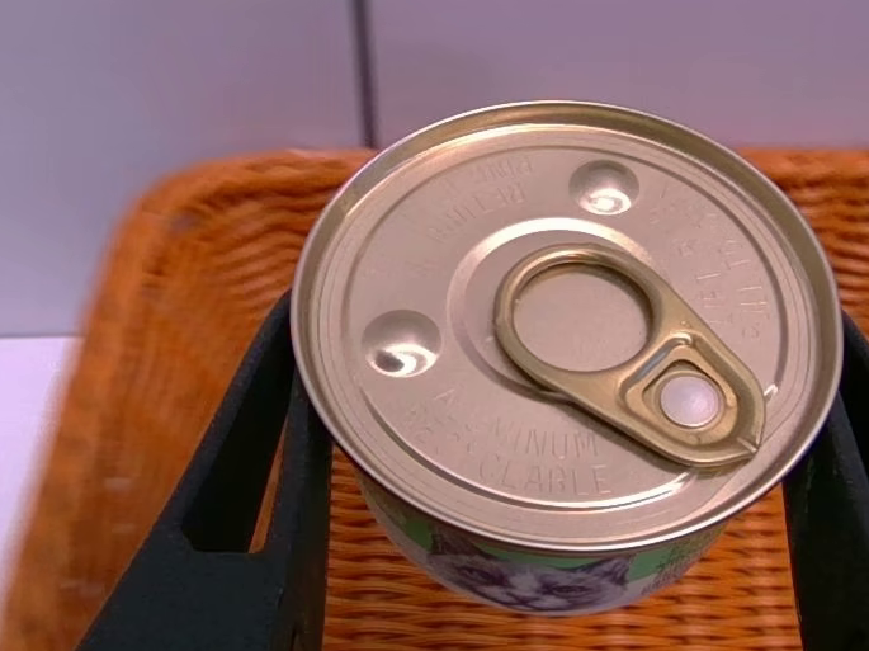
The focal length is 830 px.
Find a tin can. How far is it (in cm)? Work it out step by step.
Position in the image: (571, 344)
Endpoints: (381, 153), (731, 517)
Span in pixels = √((731 - 381)² + (517 - 153)²) = 505 px
Real span ≈ 6.5 cm
Depth = focal length × real span / span in pixels = 830 × 6.5 / 505 = 10.7 cm
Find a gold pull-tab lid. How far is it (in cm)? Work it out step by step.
Position in the image: (678, 395)
Endpoints: (507, 276), (763, 423)
Span in pixels = √((763 - 507)² + (423 - 276)²) = 295 px
Real span ≈ 3.5 cm
Depth = focal length × real span / span in pixels = 830 × 3.5 / 295 = 9.8 cm
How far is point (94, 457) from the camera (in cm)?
18.0
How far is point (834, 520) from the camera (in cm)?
9.3
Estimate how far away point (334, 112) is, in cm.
24.0
